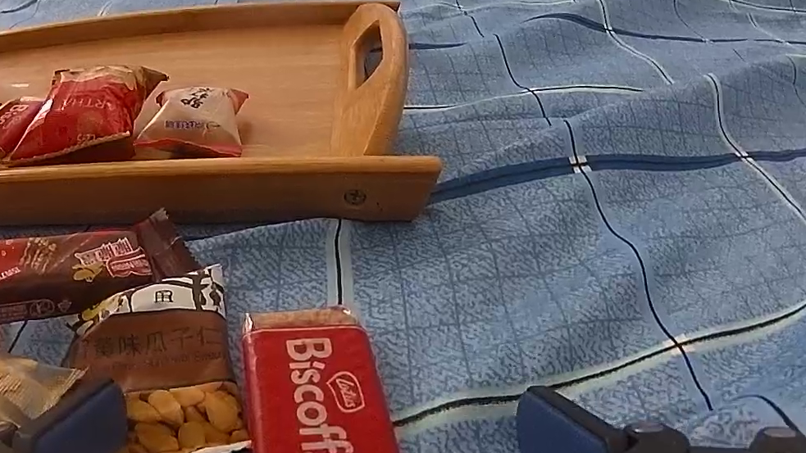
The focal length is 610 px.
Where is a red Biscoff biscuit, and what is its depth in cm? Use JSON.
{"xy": [321, 418], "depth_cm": 14.5}
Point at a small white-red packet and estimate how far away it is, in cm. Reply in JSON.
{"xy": [193, 123], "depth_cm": 25.3}
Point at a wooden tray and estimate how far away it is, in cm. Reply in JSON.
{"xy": [321, 81], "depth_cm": 33.9}
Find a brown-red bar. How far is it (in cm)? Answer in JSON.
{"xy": [49, 269], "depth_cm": 17.8}
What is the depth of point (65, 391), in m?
0.153
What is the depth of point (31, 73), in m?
0.389
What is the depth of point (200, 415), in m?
0.152
